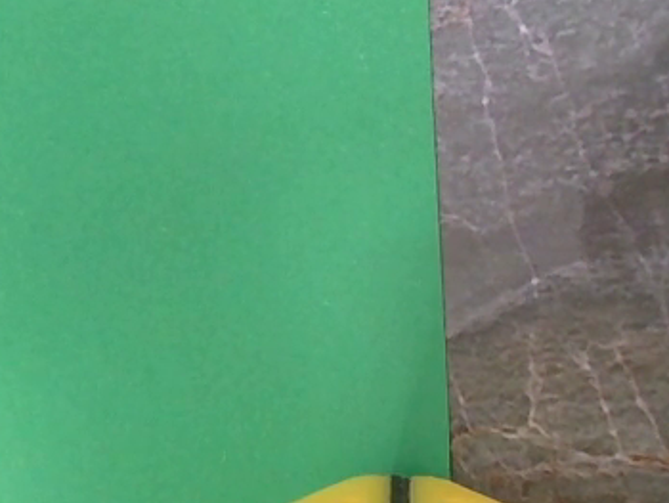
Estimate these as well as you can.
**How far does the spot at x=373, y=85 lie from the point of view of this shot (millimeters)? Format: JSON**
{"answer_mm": 87}

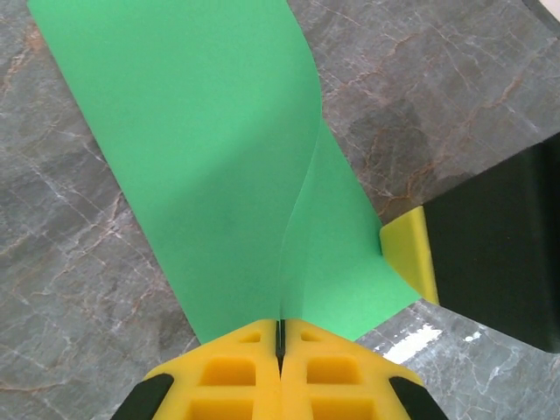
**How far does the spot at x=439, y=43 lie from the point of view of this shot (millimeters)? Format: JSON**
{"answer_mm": 175}

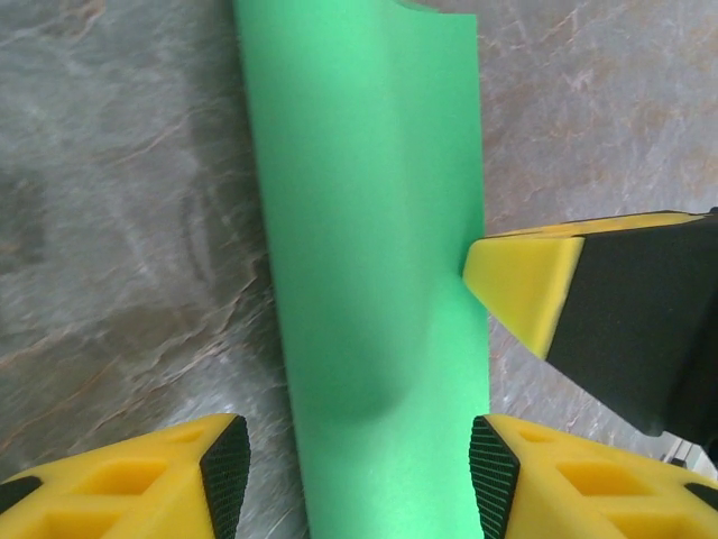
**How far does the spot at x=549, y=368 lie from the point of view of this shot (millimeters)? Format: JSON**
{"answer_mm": 231}

